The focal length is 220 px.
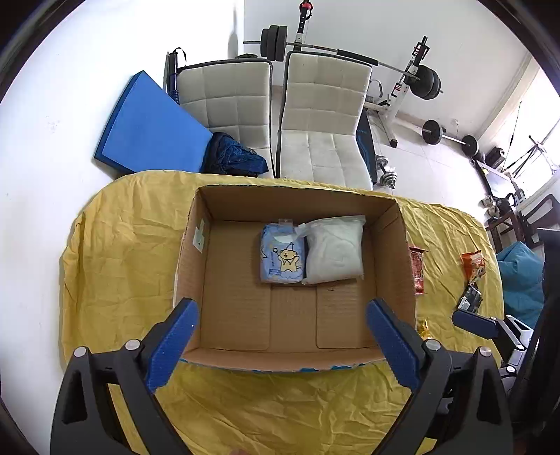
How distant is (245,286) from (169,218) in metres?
0.208

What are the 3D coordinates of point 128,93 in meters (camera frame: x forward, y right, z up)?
(0.347, -0.387, 0.365)

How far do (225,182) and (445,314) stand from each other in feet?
1.875

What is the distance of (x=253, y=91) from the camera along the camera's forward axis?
25.64 inches

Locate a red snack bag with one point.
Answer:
(417, 270)

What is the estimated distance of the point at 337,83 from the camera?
0.734 m

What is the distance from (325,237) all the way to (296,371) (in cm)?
19.9

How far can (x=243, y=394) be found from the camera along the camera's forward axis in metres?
0.279

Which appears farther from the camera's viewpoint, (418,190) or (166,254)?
(418,190)

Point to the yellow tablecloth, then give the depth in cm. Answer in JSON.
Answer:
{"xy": [116, 252], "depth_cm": 33.3}

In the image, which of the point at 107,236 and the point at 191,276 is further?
the point at 107,236

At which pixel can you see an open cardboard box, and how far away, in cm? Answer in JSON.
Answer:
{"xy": [196, 266], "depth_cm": 31.0}

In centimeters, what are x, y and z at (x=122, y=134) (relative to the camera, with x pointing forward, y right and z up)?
(37.4, -39.0, 25.3)

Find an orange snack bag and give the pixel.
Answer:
(474, 266)

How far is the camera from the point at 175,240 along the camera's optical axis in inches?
14.61

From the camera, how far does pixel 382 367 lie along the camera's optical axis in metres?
0.307

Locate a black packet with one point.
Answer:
[471, 298]

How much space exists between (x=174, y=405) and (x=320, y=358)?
0.854 ft

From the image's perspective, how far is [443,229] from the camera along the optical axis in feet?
1.426

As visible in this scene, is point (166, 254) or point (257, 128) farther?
point (257, 128)

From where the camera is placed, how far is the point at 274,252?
1.133ft

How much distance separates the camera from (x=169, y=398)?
0.807ft

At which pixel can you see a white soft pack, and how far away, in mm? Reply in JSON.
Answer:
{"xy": [334, 250], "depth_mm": 322}
